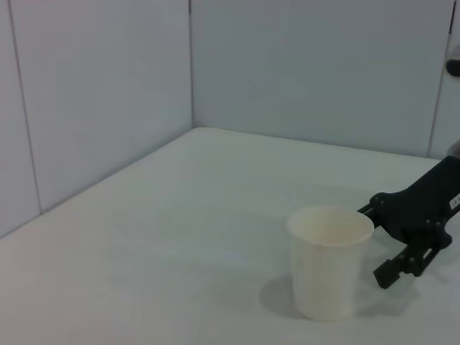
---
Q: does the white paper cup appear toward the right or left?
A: right
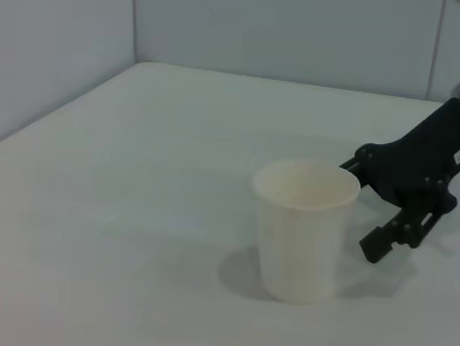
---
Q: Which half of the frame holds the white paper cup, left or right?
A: right
